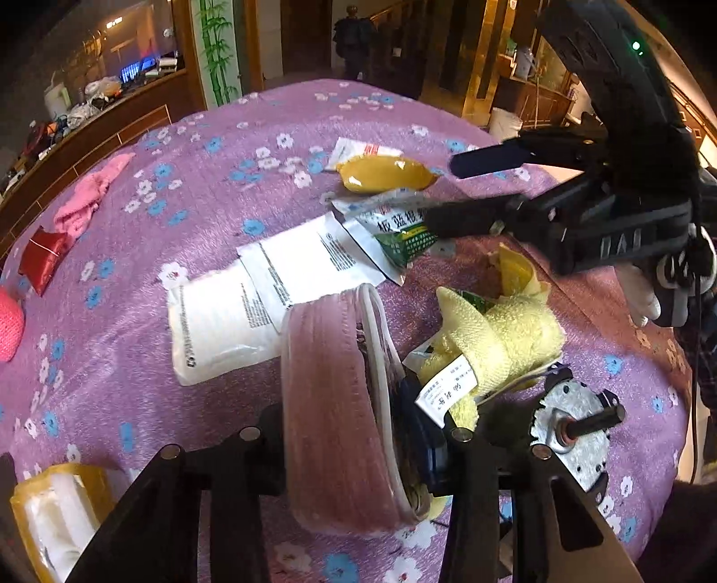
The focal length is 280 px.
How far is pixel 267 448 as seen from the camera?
7.4 centimetres

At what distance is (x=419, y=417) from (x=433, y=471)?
20mm

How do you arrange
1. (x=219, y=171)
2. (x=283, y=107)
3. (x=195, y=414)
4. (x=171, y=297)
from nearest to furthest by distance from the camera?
(x=195, y=414) → (x=171, y=297) → (x=219, y=171) → (x=283, y=107)

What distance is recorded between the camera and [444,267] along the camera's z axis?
0.639 feet

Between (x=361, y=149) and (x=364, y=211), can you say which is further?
(x=361, y=149)

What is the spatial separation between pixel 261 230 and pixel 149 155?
0.307 meters

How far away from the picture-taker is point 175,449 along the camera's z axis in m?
0.064

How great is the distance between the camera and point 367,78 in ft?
7.337

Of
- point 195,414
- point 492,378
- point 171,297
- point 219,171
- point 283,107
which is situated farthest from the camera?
point 283,107

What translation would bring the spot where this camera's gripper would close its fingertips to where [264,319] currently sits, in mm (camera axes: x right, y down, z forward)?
(-55, -28, 33)

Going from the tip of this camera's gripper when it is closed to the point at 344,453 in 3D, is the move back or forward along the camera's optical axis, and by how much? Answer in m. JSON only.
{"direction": "back", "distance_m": 0.068}

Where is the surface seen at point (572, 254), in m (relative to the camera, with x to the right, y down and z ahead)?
(0.076, -0.019, 0.072)

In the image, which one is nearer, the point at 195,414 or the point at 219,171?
the point at 195,414

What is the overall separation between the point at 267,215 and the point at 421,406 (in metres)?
0.196

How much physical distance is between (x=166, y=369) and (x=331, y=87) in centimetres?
61.3

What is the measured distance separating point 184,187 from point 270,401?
25.8 centimetres

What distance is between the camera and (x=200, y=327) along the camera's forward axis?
0.497ft

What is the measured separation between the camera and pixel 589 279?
200 mm

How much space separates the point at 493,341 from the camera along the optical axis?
0.339 feet

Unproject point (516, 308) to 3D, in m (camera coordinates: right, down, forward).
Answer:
(0.074, 0.000, 0.111)

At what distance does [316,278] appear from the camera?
0.178 meters

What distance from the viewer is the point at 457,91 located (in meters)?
1.439

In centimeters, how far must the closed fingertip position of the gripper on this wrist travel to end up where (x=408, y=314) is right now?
6.3

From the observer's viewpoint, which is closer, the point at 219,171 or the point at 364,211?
the point at 364,211

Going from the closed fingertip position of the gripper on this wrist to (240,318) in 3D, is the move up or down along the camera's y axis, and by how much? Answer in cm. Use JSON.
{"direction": "up", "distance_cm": 2.9}

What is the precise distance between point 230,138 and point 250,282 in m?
0.274

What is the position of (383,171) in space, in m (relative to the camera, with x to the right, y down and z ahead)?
(0.022, -0.105, 0.192)
